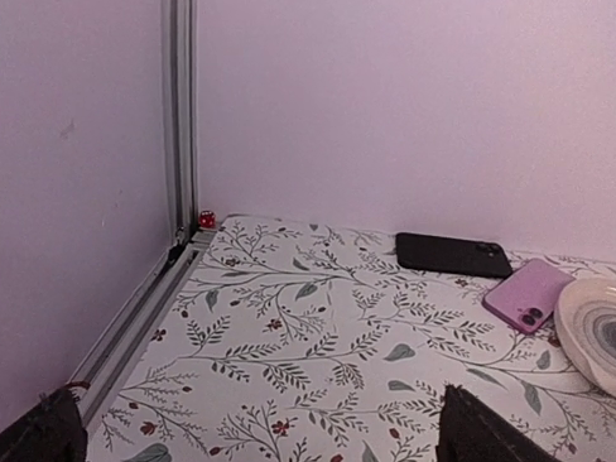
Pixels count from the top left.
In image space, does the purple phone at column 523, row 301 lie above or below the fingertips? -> above
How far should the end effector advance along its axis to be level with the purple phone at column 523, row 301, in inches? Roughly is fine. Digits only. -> 10
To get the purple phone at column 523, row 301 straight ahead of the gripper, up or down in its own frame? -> down
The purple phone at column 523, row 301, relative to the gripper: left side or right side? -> right
